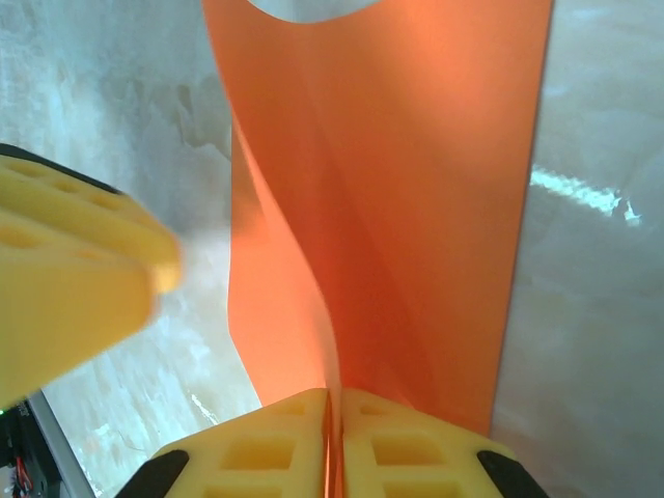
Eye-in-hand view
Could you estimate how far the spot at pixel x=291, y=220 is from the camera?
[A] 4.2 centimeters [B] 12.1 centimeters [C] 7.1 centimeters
B
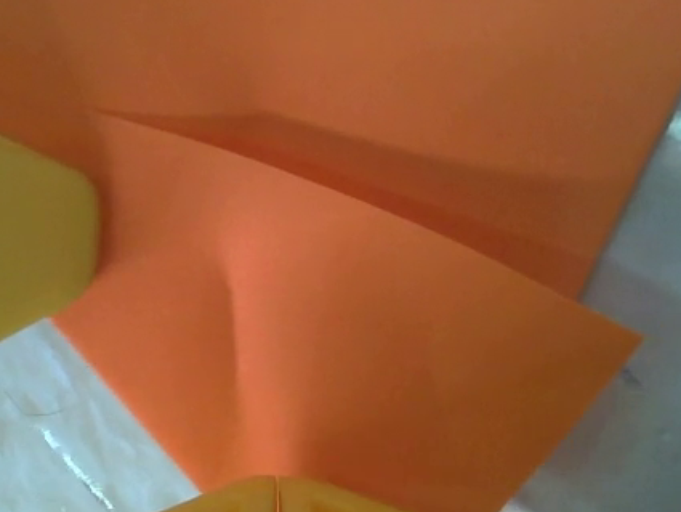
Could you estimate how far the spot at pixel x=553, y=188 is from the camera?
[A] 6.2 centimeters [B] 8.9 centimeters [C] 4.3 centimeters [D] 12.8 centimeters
B
